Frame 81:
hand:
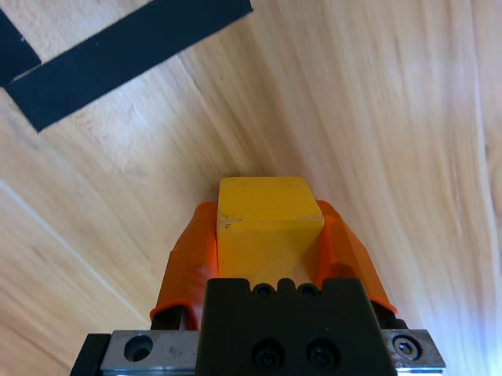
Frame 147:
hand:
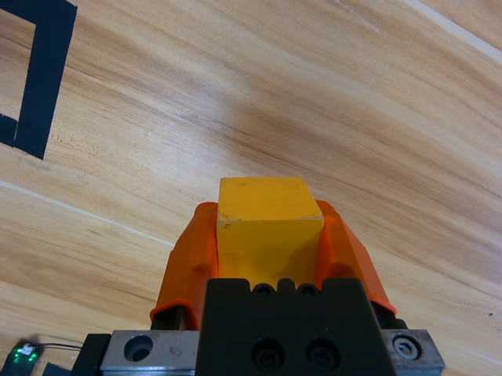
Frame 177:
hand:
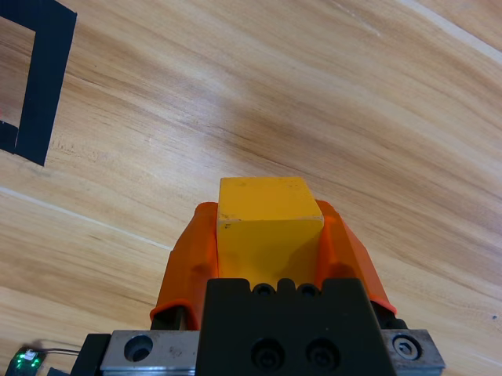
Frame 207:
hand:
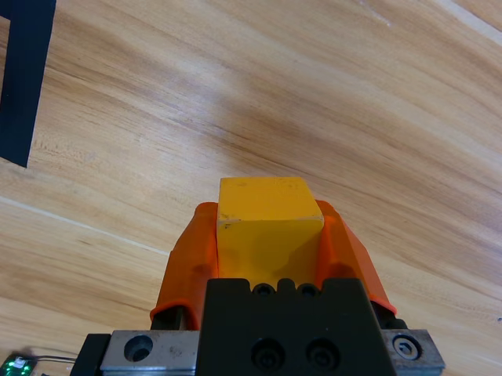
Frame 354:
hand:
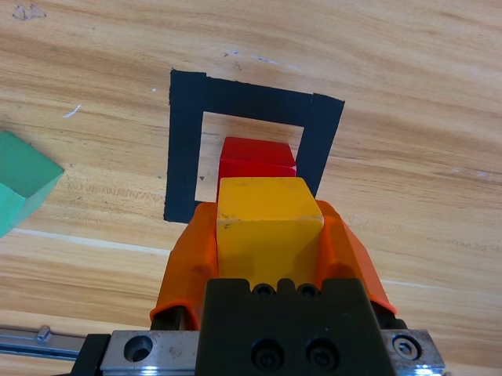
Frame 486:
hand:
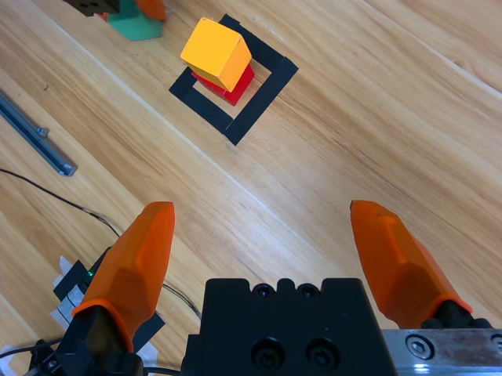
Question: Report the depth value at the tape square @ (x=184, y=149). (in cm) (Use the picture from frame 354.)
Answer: Approx. 19.7 centimeters

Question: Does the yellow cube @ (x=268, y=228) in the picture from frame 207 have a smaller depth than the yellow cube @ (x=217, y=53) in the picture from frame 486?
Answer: Yes

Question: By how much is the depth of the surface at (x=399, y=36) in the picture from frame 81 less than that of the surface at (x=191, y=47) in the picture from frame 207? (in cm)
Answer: 3.7 centimeters

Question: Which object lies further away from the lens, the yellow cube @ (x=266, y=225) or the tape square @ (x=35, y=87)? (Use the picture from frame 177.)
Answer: The tape square

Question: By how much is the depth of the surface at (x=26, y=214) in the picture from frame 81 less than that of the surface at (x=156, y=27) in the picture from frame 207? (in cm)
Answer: 2.3 centimeters

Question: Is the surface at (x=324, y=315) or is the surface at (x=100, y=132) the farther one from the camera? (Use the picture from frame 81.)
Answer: The surface at (x=100, y=132)

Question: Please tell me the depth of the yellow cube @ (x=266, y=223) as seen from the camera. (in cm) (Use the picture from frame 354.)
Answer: Approx. 11.5 centimeters

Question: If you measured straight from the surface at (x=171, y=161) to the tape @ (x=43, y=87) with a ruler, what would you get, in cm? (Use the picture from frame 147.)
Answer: Approx. 9.2 centimeters

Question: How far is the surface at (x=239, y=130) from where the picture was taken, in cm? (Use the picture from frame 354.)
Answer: Approx. 19.1 centimeters

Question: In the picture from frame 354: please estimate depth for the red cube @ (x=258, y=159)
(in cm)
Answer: Approx. 16.1 centimeters

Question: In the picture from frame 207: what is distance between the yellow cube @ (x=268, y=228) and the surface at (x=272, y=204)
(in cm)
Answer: Approx. 1.2 centimeters

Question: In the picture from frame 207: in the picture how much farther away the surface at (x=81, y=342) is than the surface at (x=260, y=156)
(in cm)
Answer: Approx. 6.5 centimeters

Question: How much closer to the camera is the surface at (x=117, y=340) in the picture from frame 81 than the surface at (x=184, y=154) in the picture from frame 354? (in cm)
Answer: 12.0 centimeters

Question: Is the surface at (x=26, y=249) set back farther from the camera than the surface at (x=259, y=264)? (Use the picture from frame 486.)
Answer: Yes

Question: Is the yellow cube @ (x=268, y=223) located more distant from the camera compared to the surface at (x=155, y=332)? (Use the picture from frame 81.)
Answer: Yes

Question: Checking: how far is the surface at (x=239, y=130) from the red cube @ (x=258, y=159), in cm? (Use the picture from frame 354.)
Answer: Approx. 3.9 centimeters

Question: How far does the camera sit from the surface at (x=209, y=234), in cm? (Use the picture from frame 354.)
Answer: Approx. 11.8 centimeters

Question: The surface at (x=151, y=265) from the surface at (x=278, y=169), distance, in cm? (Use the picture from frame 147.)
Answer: Approx. 13.0 centimeters

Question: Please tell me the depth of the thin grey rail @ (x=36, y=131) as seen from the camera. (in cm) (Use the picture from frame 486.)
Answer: Approx. 36.9 centimeters

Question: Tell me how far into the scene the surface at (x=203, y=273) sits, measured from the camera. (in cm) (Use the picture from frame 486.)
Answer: Approx. 33.7 centimeters

